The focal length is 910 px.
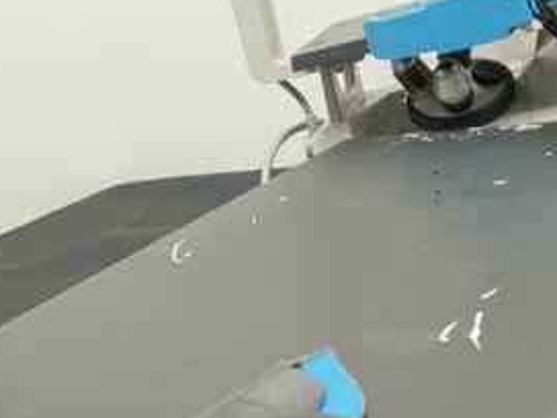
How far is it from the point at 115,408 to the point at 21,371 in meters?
0.063

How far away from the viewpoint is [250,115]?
3.312 feet

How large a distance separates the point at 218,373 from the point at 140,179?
0.874 m

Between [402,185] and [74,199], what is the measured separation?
801mm

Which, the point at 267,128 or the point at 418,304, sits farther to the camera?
the point at 267,128

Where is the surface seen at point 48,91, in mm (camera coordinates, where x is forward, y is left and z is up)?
(1117, 283, 145)

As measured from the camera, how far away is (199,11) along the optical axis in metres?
1.006

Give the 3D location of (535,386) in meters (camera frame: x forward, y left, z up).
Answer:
(0.210, -0.057, -0.040)

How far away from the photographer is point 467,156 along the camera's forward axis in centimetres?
40.7

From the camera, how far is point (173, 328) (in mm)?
302

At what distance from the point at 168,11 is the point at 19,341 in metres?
0.744

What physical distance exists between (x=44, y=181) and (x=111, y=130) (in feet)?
0.343

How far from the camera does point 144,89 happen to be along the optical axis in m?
1.078

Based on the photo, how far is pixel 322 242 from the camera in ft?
1.144

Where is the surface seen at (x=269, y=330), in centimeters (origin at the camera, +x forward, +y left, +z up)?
(27.9, 0.3, -3.7)

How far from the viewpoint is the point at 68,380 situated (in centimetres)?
28.3

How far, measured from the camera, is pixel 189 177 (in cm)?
102.9

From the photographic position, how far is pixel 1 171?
106.8cm

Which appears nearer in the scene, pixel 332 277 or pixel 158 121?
pixel 332 277

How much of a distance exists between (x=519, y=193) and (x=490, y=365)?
0.428 ft
